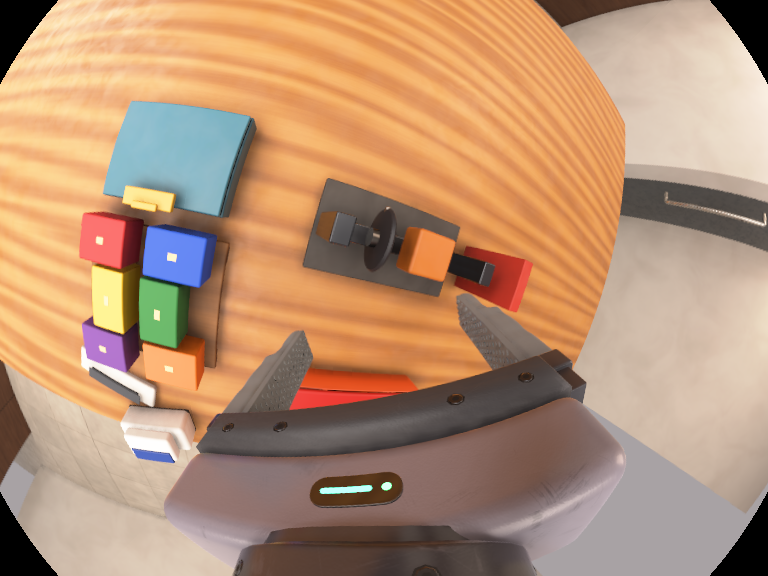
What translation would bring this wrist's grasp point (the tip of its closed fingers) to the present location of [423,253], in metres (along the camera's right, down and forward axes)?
(0.043, -0.066, 0.091)

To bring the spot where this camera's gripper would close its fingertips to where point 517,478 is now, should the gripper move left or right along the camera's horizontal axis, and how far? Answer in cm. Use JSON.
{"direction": "right", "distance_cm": 2.5}

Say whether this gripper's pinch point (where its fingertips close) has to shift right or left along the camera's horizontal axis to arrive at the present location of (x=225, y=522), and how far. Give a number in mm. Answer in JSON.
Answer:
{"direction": "left", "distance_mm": 32}

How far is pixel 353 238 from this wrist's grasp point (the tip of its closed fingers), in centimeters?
15.8

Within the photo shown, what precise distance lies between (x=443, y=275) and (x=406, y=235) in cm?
6.2

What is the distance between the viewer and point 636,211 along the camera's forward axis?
4.273 ft

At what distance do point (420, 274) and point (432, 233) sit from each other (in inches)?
1.81

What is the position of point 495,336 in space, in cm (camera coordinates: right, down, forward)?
(5.1, 2.2, 11.1)

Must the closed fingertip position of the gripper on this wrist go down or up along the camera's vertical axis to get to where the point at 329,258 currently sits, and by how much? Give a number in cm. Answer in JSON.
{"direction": "up", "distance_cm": 6.8}

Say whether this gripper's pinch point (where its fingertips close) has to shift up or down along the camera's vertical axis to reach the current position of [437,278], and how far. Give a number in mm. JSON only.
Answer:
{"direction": "up", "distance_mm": 40}

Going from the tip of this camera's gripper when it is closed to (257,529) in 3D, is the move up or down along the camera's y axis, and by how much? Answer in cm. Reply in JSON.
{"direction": "down", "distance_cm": 1.8}

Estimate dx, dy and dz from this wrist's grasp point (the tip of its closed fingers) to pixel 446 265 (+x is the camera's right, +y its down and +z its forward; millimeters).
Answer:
(72, -54, 106)

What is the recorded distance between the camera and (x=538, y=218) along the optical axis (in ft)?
1.582

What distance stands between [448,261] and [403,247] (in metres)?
0.053

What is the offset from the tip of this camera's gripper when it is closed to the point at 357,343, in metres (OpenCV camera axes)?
(-0.039, 0.057, 0.214)

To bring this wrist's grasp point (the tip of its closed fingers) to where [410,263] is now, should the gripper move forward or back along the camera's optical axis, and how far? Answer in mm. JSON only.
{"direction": "forward", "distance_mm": 90}

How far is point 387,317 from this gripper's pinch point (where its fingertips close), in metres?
0.222

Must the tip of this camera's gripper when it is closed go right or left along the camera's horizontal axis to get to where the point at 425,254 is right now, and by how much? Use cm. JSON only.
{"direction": "right", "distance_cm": 4.6}

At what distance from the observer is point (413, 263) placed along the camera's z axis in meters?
0.273

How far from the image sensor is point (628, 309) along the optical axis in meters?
1.489
